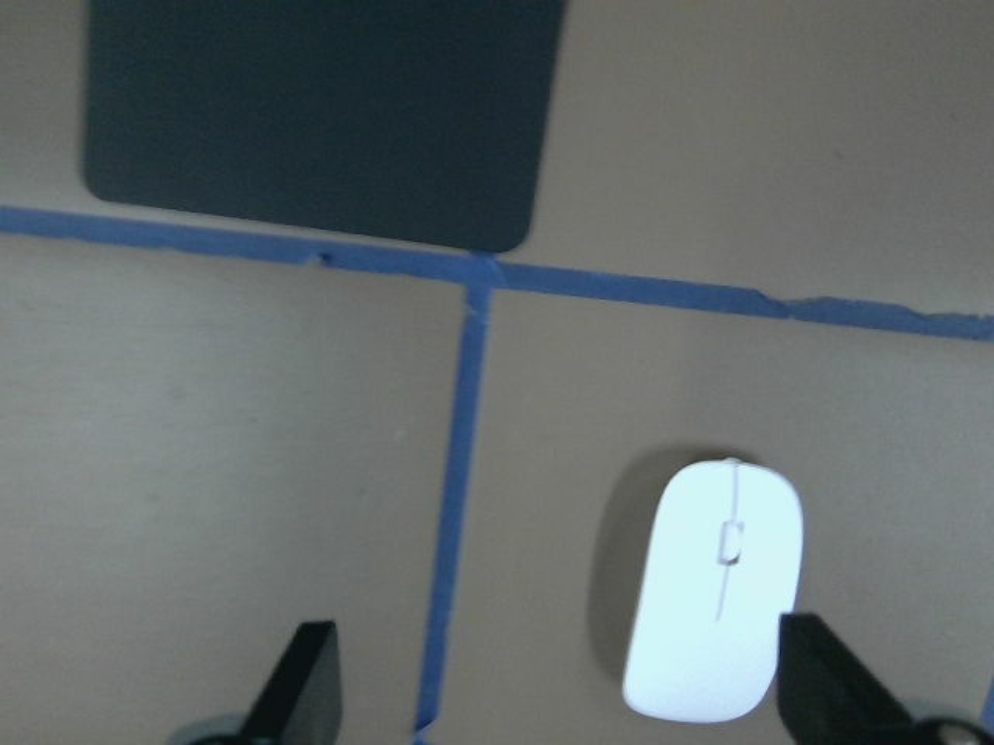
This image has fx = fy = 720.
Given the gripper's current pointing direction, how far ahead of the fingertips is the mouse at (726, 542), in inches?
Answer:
4.9in.
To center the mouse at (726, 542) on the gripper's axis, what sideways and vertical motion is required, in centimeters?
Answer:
7.7cm to the right, 2.3cm down.
